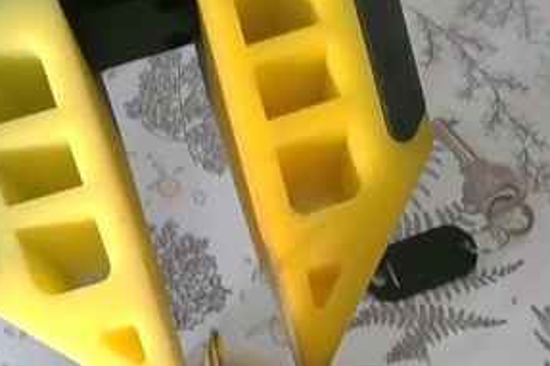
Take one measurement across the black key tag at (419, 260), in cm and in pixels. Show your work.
Real size ≈ 2.2 cm
Opposite edges: (411, 236), (429, 288)
Apparent size = √((429 − 411)² + (288 − 236)²) = 55 px
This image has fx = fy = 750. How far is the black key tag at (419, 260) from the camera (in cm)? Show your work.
Distance = focal length × real size ÷ apparent size = 750 × 2.2 ÷ 55 = 30.0 cm
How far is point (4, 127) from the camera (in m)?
0.101
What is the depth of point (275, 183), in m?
0.102
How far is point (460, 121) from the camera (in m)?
0.337
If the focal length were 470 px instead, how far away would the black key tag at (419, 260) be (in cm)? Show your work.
Distance = focal length × real size ÷ apparent size = 470 × 2.2 ÷ 55 = 18.8 cm
